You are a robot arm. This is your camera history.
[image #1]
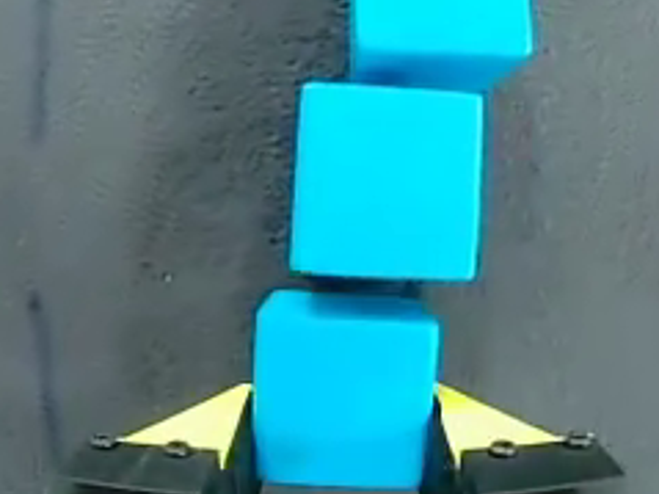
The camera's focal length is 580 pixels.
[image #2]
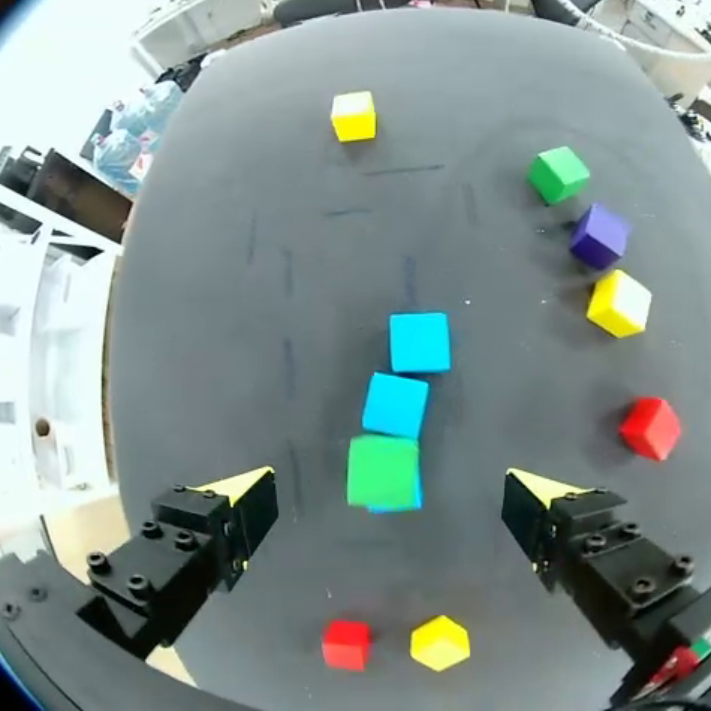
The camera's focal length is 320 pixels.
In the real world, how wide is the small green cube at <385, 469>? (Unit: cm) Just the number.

3.1

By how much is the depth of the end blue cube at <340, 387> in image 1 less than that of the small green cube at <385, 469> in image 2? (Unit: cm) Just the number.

3.9

